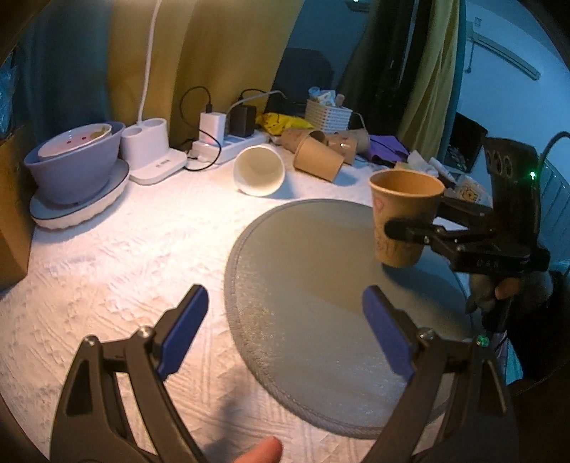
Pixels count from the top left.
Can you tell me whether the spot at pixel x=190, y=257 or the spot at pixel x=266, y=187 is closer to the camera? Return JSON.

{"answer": "spot at pixel x=190, y=257"}

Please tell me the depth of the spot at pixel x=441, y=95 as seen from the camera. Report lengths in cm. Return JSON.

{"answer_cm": 79.7}

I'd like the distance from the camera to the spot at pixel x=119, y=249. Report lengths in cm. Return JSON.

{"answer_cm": 17.7}

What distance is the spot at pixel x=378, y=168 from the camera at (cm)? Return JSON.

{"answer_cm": 50.1}

